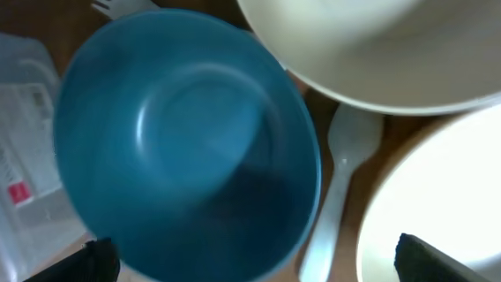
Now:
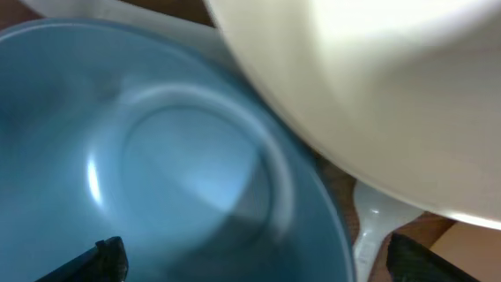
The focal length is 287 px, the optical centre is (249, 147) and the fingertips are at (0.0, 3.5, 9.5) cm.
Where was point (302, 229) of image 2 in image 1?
[292, 173]
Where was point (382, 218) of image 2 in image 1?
[352, 151]
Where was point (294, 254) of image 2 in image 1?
[286, 195]
